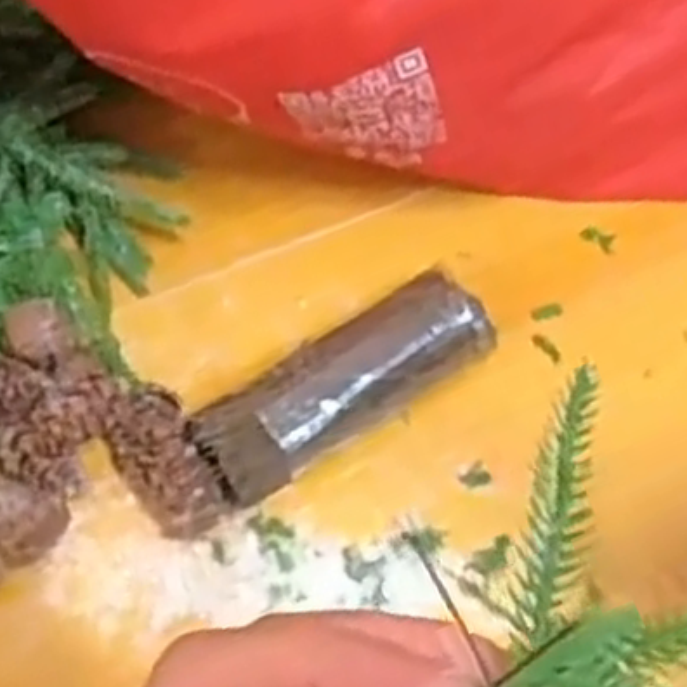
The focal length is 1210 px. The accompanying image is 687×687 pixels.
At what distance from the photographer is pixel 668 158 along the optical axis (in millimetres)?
473

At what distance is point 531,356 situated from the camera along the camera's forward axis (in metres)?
0.451

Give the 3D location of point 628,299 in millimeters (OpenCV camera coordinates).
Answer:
(109, -17, 461)

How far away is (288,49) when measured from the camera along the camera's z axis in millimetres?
370

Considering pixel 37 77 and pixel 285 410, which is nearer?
pixel 285 410

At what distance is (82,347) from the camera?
42.2 centimetres

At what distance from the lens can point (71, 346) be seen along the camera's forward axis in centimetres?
42.2

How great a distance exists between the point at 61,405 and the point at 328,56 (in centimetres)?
14.1

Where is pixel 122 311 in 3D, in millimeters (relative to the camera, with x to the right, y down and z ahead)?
(-82, -12, 456)

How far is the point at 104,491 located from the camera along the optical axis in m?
0.420

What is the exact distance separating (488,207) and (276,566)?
0.552ft

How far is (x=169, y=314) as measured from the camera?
45.6cm

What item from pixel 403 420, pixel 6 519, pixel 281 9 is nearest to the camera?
pixel 281 9

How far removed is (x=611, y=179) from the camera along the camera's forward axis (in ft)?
1.562

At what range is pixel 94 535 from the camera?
16.24 inches

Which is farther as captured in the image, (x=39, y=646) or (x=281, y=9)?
(x=39, y=646)

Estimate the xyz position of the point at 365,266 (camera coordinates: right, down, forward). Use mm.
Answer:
(8, -30, 466)

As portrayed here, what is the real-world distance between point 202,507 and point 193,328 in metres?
0.080

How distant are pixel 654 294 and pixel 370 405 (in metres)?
0.126

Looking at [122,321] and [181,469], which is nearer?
[181,469]

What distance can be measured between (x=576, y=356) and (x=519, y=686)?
0.286 m

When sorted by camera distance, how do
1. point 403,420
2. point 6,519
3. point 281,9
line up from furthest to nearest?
1. point 403,420
2. point 6,519
3. point 281,9

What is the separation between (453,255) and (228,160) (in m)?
0.101
